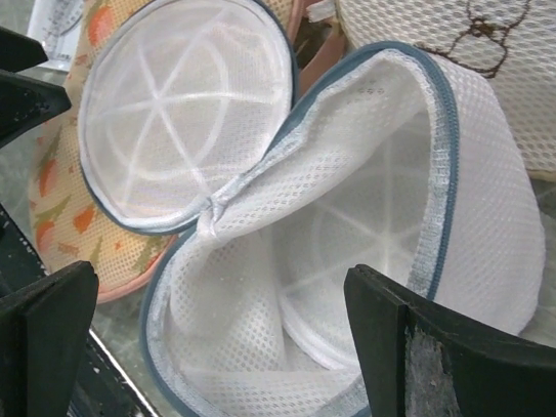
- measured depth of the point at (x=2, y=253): 0.392 m
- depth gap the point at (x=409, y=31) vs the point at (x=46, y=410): 0.104 m
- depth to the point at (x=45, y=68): 0.388 m
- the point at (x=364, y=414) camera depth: 0.167 m
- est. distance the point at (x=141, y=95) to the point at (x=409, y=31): 0.161 m
